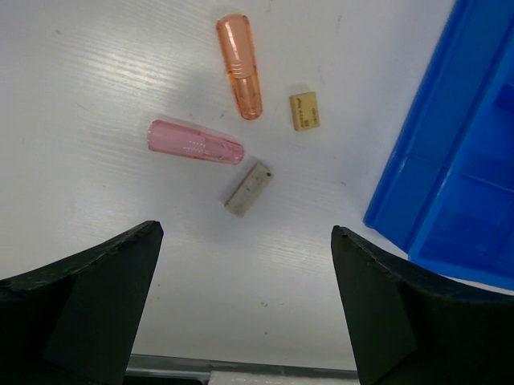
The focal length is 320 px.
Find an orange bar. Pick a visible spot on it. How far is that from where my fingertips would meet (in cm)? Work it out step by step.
Where the fingertips would meet: pixel (244, 230), depth ≈ 14.9 cm
Orange bar: pixel (234, 34), depth ≈ 25.5 cm
Forward = object depth − fingertip depth = 25.5 − 14.9 = 10.6 cm
Right of the fingertips ≈ -1.2 cm
Down from the fingertips ≈ -14.8 cm
Straight-line distance = √(forward² + right² + down²) = √(10.6² + (-1.2)² + (-14.8)²) = 18.2 cm
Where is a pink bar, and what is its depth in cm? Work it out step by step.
Position in the image: (169, 138)
Edges: (147, 133), (243, 153)
Apparent size = √((243 − 147)² + (153 − 133)²) = 98 px
Actual size ≈ 8.5 cm
Distance = focal length × actual size ÷ apparent size = 320 × 8.5 ÷ 98 = 27.8 cm
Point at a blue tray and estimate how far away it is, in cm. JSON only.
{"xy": [458, 119], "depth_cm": 25.9}
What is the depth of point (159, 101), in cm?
27.0
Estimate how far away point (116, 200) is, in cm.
28.8
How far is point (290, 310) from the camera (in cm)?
36.6
